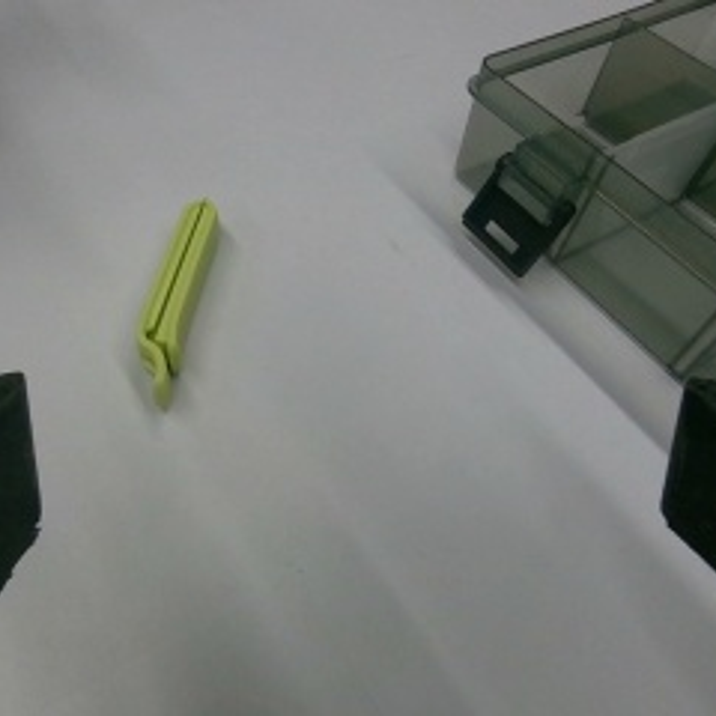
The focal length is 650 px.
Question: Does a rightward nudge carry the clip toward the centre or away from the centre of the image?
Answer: toward the centre

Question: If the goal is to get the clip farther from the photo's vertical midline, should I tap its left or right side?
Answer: right

